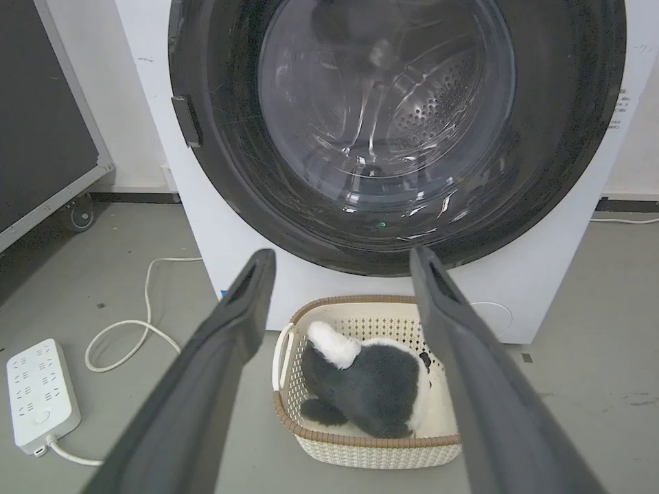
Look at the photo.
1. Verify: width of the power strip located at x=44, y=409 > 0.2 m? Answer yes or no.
no
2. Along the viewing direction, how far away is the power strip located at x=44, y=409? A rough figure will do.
approximately 0.57 m
